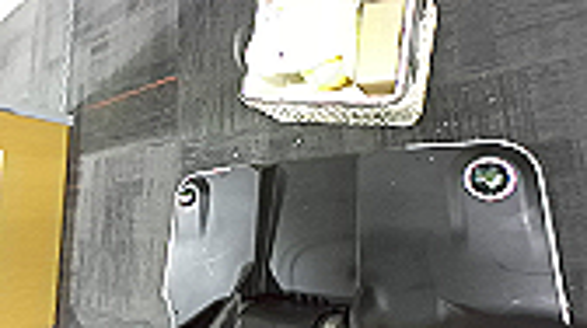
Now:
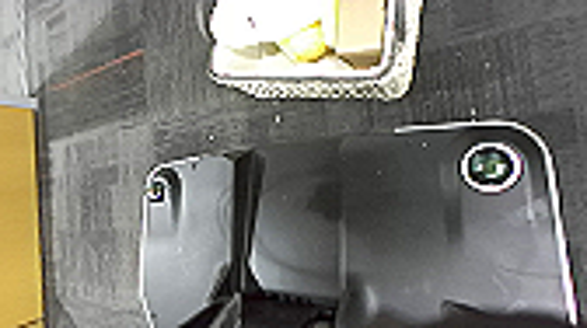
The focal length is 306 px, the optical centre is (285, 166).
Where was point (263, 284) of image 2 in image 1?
[282, 284]
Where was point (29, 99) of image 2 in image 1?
[67, 116]
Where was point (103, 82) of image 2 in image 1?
[137, 103]
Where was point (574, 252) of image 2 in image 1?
[577, 274]
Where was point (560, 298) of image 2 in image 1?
[554, 295]
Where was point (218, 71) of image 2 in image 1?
[248, 95]
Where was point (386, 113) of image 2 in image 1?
[398, 138]
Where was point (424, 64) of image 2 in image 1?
[434, 96]
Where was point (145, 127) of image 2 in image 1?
[173, 145]
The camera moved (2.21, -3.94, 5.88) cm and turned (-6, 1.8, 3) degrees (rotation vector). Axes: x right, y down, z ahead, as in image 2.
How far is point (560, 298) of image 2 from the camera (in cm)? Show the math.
Match in image 1: (554, 295)
Lens distortion: small
With the camera's turn undone = (554, 295) rotated by (6, -1.8, -3) degrees = (534, 243)
Parallax in y = 243 - 298 = -55 px
Pixels from centre = 243 - 166 = 77 px
Depth = (focal length × move down - pixels from centre × move ahead) / parallax = (306 × (-3.94) - 77 × 5.88) / (-55) = (-1205.64 - 452.76) / (-55) = -1658.4 / (-55) = 30.2 cm
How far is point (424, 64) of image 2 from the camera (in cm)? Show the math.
Match in image 1: (434, 96)
Lens distortion: small
With the camera's turn undone = (434, 96) rotated by (6, -1.8, -3) degrees = (422, 55)
Parallax in y = 55 - 64 = -9 px, too small to triangulate
Estimated depth ≈ 61.9 cm
